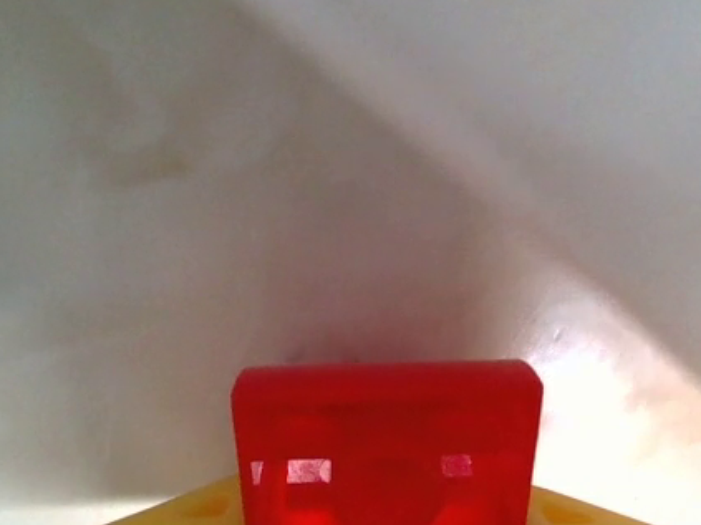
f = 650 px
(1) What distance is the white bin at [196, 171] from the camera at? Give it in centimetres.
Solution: 8.0
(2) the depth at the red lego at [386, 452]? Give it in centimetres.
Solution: 6.8
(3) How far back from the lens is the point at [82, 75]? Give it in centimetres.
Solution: 7.5
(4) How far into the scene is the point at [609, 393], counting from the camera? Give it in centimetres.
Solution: 9.8
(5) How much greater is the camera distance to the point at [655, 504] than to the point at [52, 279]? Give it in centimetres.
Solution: 2.5
